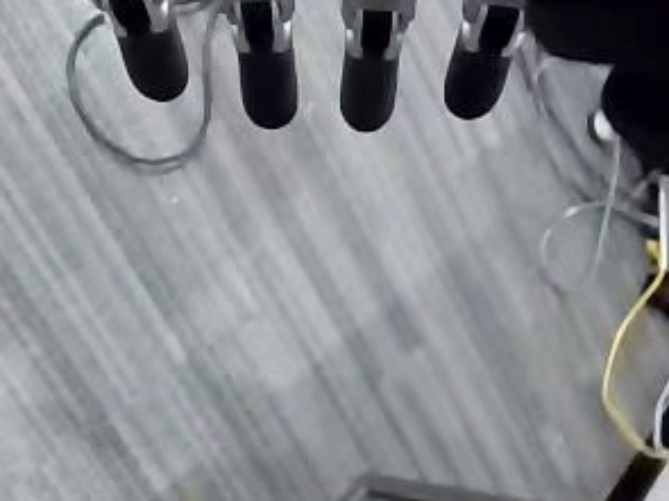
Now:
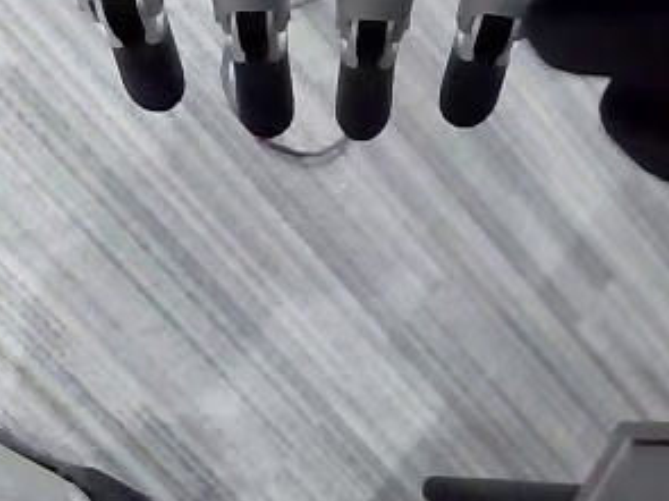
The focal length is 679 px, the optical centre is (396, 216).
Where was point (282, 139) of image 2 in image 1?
[124, 139]
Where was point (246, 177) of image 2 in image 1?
[69, 168]
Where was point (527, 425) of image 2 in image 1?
[311, 466]
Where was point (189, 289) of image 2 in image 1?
out of view
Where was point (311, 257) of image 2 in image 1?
[122, 259]
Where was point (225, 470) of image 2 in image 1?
out of view
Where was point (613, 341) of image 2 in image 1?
[414, 397]
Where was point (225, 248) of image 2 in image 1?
[28, 232]
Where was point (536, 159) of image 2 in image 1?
[377, 211]
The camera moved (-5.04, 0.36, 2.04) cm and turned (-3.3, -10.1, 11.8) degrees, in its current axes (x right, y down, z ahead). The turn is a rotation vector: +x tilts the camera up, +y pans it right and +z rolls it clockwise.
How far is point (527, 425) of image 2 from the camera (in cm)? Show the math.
Same point in image 1: (311, 466)
Lens distortion: small
Without the rotation = (311, 466) rotated by (3.3, 10.1, -11.8) degrees = (479, 422)
Disparity in x = 479 - 527 = -48 px
Pixels from centre = 479 - 396 = 83 px
Depth = (focal length × move right - pixels from centre × move ahead) / disparity = (679 × (-5.04) - 83 × 2.04) / (-48) = (-3422.16 - 169.32) / (-48) = -3591.48 / (-48) = 74.8 cm
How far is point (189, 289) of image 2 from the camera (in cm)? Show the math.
Same point in image 1: out of view, so can't triangulate
Depth by eye ≈ 60.5 cm
